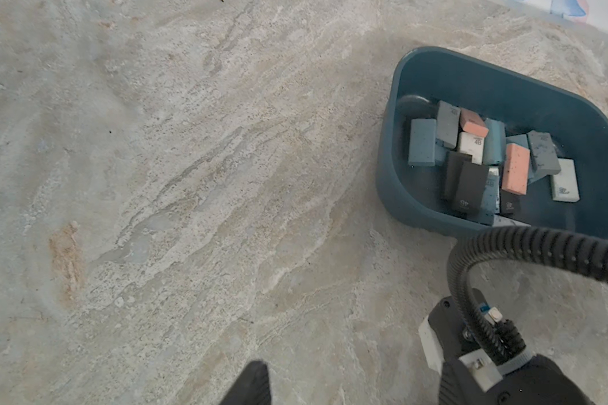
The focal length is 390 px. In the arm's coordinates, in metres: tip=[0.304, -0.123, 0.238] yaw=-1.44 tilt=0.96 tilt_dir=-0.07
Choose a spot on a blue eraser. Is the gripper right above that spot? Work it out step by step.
Blue eraser: at (420, 145)
Going straight down, the gripper lands at: (274, 366)
Gap right in the image ~ 0.118 m
Gap up in the image ~ 0.175 m
Image right, in the arm's axes = (cos(yaw), sin(yaw)) = (cos(-1.44), sin(-1.44)) = (0.130, -0.991)
Image up, in the arm's axes = (-sin(yaw), cos(yaw)) = (0.991, 0.130)
Move = gap right * image right + gap up * image up = 0.118 * (0.130, -0.991) + 0.175 * (0.991, 0.130) = (0.189, -0.094) m
Target = tip + move = (0.304, -0.123) + (0.189, -0.094) = (0.493, -0.217) m
Length of the move = sqrt(0.189**2 + (-0.094)**2) = 0.211 m
Lined up (within 0.02 m)? 0.211 >= 0.02, so no
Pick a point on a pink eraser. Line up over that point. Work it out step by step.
Pink eraser: at (516, 159)
Going straight down, the gripper lands at: (274, 366)
Gap right in the image ~ 0.216 m
Gap up in the image ~ 0.170 m
Image right, in the arm's axes = (cos(yaw), sin(yaw)) = (cos(-1.44), sin(-1.44)) = (0.130, -0.991)
Image up, in the arm's axes = (-sin(yaw), cos(yaw)) = (0.991, 0.130)
Move = gap right * image right + gap up * image up = 0.216 * (0.130, -0.991) + 0.170 * (0.991, 0.130) = (0.197, -0.192) m
Target = tip + move = (0.304, -0.123) + (0.197, -0.192) = (0.501, -0.315) m
Length of the move = sqrt(0.197**2 + (-0.192)**2) = 0.275 m
Lined up before the move (within 0.02 m)? 0.275 >= 0.02, so no
